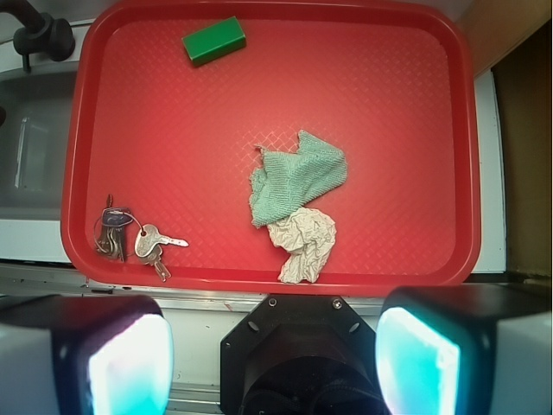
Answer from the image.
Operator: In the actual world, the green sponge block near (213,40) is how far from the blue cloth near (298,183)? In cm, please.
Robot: 18.3 cm
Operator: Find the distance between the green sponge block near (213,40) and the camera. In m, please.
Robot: 0.303 m
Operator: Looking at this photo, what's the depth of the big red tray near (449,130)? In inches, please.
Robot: 12.0 in
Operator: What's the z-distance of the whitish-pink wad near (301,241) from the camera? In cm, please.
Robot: 27.7 cm
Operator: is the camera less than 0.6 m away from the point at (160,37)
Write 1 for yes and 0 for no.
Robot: 1
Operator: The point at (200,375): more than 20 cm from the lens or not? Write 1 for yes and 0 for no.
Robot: 1
